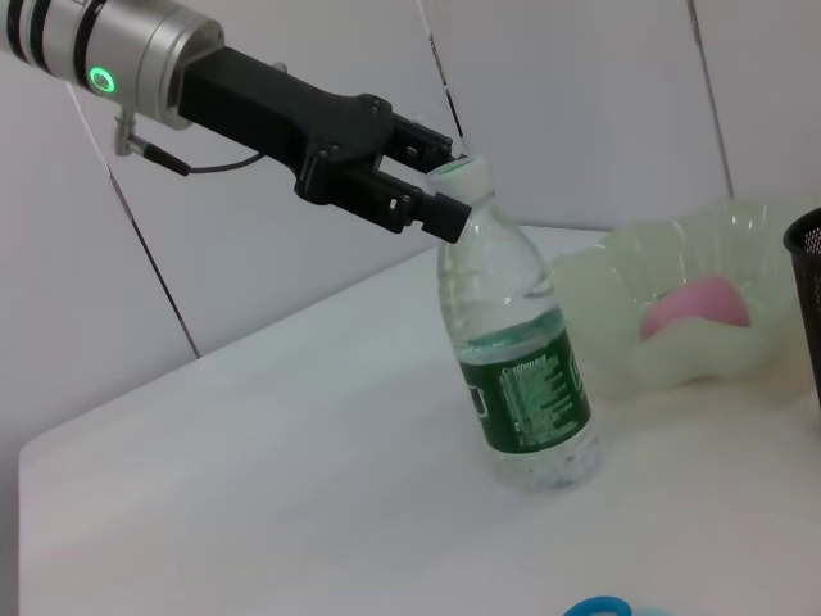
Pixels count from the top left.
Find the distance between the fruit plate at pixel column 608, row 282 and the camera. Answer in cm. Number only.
57.8
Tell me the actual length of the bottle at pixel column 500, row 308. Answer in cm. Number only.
17.8
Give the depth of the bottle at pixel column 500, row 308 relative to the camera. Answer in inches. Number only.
15.1
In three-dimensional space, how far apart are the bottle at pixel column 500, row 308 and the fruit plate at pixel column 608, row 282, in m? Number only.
0.219
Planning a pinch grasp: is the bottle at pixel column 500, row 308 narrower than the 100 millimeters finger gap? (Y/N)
Y
